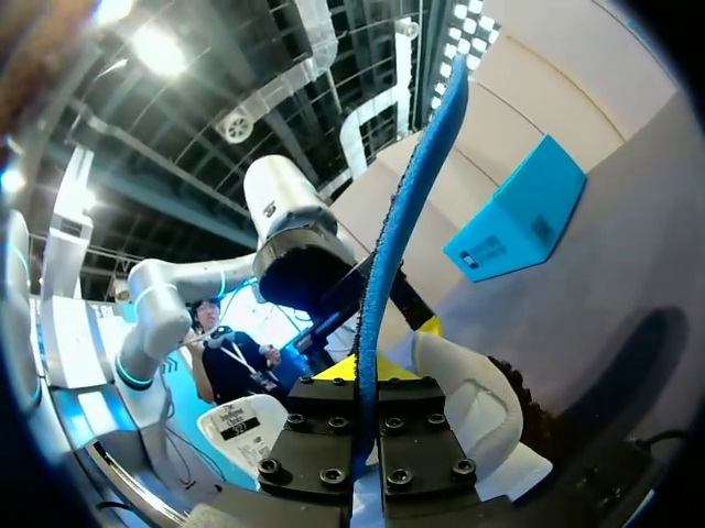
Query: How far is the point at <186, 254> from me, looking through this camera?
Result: 4.09 m
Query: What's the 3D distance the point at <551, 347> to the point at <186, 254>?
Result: 5.84 m
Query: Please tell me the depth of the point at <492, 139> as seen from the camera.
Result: 1.78 m
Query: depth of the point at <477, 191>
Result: 1.89 m
